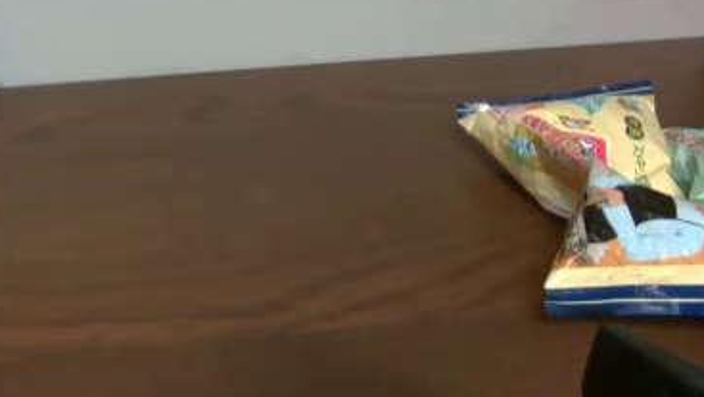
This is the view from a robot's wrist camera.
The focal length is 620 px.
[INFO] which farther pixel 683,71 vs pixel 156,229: Pixel 683,71
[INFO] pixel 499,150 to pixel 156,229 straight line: 0.228 metres
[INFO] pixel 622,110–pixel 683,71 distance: 0.216 metres
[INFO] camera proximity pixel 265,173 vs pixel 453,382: Pixel 453,382
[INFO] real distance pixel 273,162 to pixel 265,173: 0.018 metres
